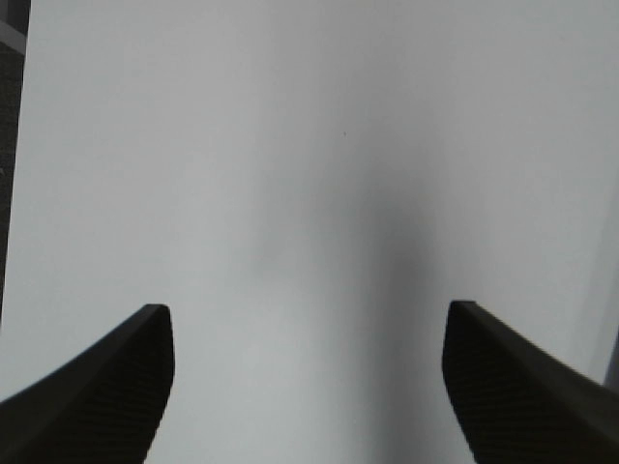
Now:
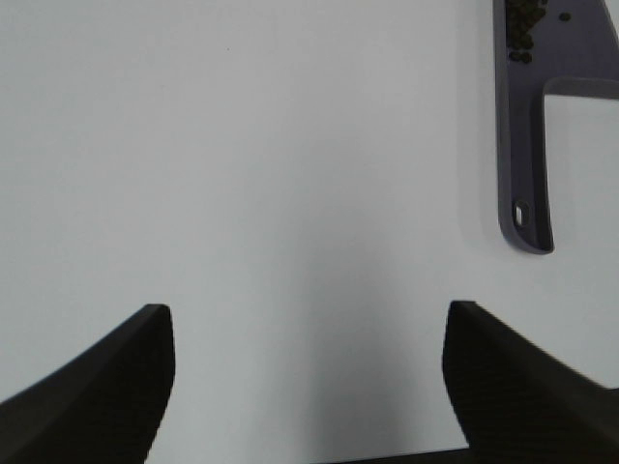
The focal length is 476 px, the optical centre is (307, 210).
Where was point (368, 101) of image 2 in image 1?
[482, 244]
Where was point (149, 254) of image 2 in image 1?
[233, 371]
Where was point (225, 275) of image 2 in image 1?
[305, 404]
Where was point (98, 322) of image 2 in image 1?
[180, 428]
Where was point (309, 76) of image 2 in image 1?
[424, 203]
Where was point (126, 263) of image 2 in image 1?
[210, 376]
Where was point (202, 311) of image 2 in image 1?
[279, 435]
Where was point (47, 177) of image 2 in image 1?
[136, 271]
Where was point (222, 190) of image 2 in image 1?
[313, 317]
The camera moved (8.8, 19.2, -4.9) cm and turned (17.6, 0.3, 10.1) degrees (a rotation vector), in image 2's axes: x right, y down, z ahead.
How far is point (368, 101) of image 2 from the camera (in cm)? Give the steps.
In image 1: (482, 244)
Lens distortion: small
With the camera's turn undone = (482, 244) rotated by (-17.6, -0.3, -10.1) degrees = (507, 364)
Parallax in y = 364 - 101 = 263 px
Pixels from centre = 364 - 210 = 154 px
Depth = (focal length * move down - pixels from centre * move ahead) / parallax = (476 * 19.2 - 154 * (-4.9)) / 263 = (9139.2 - (-754.6)) / 263 = 9893.8 / 263 = 37.6 cm
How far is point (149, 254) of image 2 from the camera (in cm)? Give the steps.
In image 1: (233, 371)
Lens distortion: small
With the camera's turn undone = (233, 371) rotated by (-17.6, -0.3, -10.1) degrees = (266, 573)
Parallax in y = 573 - 254 = 319 px
Pixels from centre = 573 - 210 = 363 px
Depth = (focal length * move down - pixels from centre * move ahead) / parallax = (476 * 19.2 - 363 * (-4.9)) / 319 = (9139.2 - (-1778.7)) / 319 = 10917.9 / 319 = 34.2 cm
